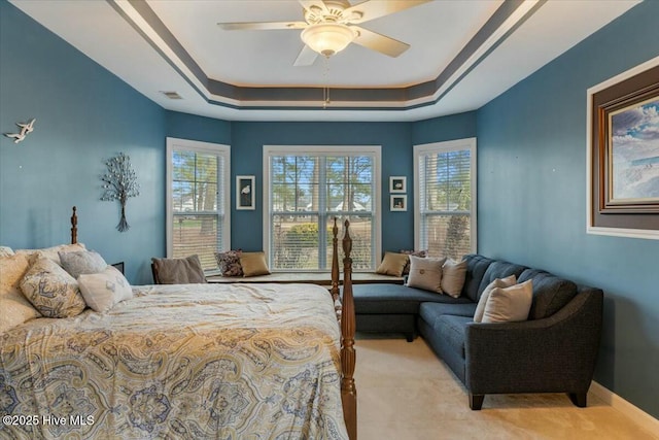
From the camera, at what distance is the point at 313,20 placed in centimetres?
229

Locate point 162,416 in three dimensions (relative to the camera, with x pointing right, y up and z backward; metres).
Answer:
(-0.78, -0.91, -1.81)

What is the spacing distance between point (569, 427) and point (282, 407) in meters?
1.94

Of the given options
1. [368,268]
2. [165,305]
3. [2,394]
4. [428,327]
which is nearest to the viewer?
[2,394]

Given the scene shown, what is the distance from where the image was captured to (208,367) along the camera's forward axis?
1844 mm

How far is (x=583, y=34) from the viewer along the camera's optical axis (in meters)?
2.92

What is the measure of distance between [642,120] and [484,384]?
6.62ft

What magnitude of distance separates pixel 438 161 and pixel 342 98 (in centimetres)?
159

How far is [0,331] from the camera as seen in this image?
1909 millimetres

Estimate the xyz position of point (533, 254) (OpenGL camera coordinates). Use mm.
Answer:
(1986, -330, -3797)

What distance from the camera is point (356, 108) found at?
198 inches

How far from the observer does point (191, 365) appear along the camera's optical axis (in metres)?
1.84

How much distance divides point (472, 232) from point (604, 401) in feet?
8.41

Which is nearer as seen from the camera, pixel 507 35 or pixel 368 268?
pixel 507 35

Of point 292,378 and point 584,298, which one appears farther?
point 584,298

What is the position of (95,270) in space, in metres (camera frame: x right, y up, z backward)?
(-1.59, -0.34, -2.66)

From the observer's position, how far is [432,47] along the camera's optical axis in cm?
373

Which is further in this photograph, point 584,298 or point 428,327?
point 428,327

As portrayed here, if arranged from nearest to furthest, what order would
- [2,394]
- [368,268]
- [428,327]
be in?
[2,394], [428,327], [368,268]

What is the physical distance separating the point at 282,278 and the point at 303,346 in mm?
3274

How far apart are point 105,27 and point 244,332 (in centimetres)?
242

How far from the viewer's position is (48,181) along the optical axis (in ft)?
9.72

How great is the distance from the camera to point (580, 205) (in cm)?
312
